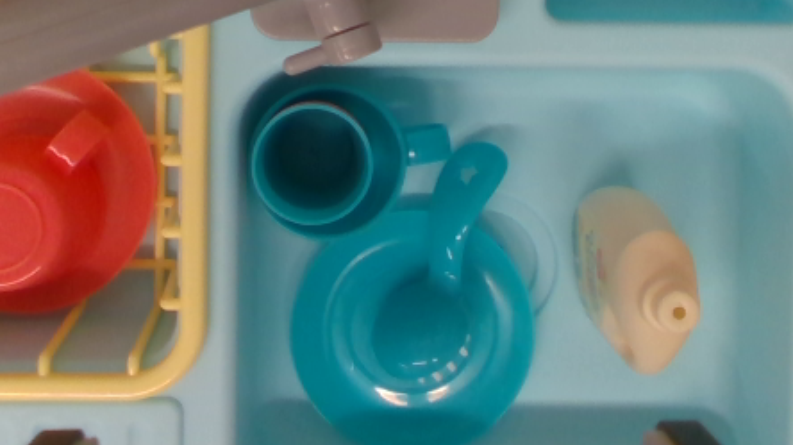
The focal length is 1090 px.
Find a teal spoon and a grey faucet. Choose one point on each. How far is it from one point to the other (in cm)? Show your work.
Teal spoon: pixel (443, 245), depth ~ 42.1 cm
Grey faucet: pixel (118, 13), depth ~ 22.9 cm
Offset in the image plane ~ 11.2 cm
Depth offset = 42.1 - 22.9 = 19.2 cm
Distance = sqrt(offset in the image plane**2 + depth offset**2) = sqrt(11.2**2 + 19.2**2) = 22.2 cm
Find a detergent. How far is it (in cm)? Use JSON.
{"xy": [633, 277], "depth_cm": 36.2}
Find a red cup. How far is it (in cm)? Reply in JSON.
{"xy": [20, 192], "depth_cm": 37.9}
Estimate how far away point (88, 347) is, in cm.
38.9
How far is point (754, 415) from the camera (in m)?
0.424
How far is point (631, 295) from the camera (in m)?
0.361
